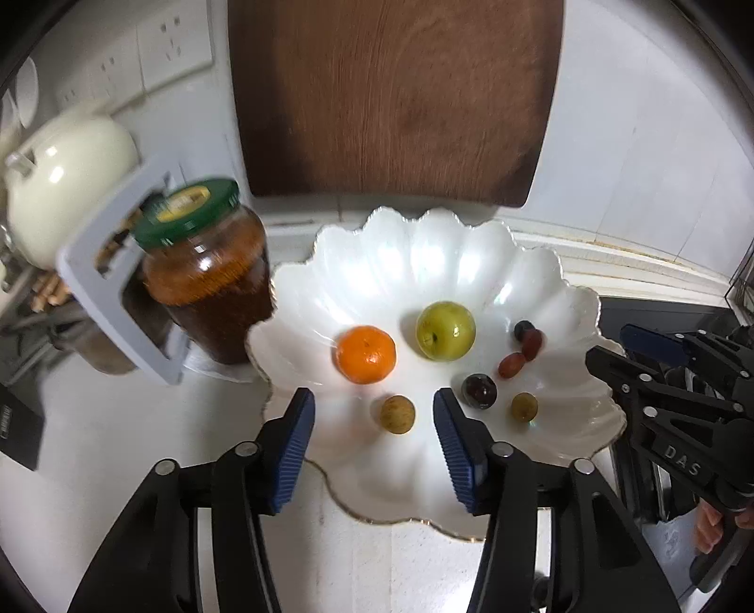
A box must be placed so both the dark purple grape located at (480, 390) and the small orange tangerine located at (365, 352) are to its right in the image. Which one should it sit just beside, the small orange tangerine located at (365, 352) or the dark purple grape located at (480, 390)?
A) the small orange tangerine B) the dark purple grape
A) the small orange tangerine

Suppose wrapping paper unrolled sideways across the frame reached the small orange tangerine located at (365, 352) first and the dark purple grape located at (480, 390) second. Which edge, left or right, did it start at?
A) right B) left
B) left

